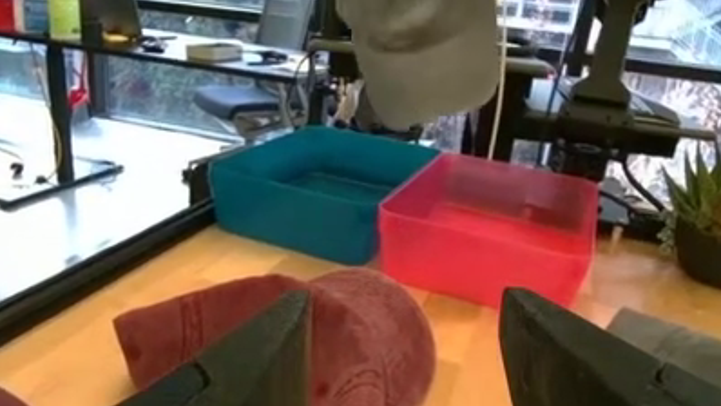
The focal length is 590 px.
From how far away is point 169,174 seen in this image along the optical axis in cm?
328.9

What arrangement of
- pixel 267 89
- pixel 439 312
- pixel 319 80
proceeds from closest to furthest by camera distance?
pixel 439 312, pixel 319 80, pixel 267 89

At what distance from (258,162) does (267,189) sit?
12.5 centimetres

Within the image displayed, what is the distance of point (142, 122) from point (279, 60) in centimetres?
194.3

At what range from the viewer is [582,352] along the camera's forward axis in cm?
7.9

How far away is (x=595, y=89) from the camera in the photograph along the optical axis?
2.283 ft

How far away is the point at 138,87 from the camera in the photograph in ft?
12.381

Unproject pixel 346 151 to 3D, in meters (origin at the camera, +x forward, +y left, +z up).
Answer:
(0.775, 0.018, 0.068)

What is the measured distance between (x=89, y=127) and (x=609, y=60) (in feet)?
12.376

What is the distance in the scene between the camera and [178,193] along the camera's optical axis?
3.050 meters

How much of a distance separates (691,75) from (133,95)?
3197 millimetres

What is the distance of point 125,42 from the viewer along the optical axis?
7.842 ft

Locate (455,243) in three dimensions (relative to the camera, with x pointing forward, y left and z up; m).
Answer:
(0.498, -0.080, -0.035)

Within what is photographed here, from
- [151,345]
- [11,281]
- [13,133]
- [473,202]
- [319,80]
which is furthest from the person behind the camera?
[13,133]

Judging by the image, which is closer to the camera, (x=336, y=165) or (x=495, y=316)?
(x=495, y=316)

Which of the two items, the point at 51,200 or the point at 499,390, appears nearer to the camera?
the point at 499,390

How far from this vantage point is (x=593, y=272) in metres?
0.602

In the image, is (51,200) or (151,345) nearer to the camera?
(151,345)

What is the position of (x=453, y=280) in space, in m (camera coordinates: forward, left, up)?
(0.512, -0.081, -0.067)

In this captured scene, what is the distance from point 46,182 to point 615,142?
9.599 ft

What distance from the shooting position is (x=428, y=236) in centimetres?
50.5

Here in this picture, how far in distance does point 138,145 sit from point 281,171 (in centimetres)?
320.6

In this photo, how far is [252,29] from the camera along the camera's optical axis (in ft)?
11.567
